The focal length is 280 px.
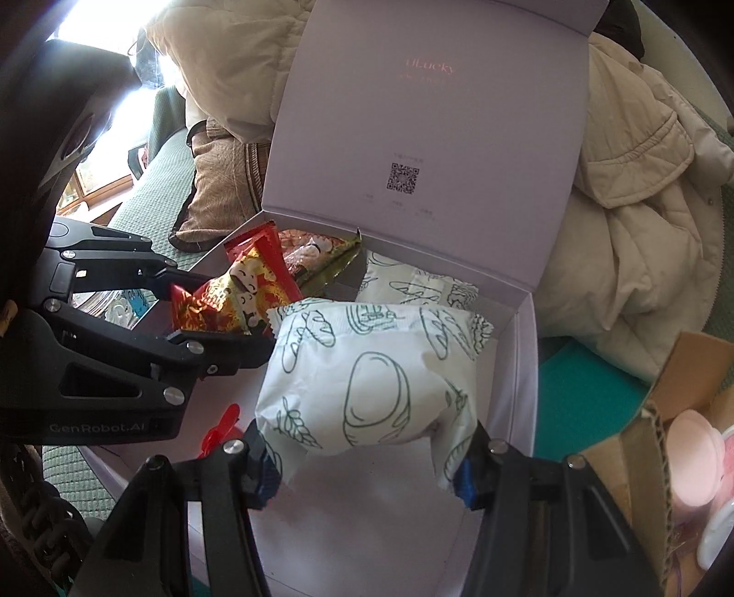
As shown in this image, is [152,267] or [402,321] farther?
[152,267]

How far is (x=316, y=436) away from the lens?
7.3cm

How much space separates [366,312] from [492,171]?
13.3 centimetres

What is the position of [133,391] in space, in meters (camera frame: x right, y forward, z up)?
(-0.068, 0.060, -0.022)

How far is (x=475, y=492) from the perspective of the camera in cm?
6.2

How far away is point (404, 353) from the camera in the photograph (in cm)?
7.9

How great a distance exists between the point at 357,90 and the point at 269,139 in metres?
0.118

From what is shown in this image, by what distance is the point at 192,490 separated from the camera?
0.060 metres

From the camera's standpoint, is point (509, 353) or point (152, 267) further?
point (509, 353)

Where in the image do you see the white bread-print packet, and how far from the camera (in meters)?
(372,391), 0.073 meters

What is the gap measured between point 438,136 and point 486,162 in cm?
3.5

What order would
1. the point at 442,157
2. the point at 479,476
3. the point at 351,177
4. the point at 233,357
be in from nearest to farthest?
the point at 479,476 → the point at 233,357 → the point at 442,157 → the point at 351,177

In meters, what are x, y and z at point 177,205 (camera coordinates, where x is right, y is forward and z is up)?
(-0.273, 0.322, 0.162)

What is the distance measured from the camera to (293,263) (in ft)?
0.578

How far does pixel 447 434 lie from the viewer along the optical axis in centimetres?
7.4

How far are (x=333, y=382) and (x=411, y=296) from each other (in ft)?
0.313

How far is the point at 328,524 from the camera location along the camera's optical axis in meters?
0.122

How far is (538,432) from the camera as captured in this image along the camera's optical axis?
163mm
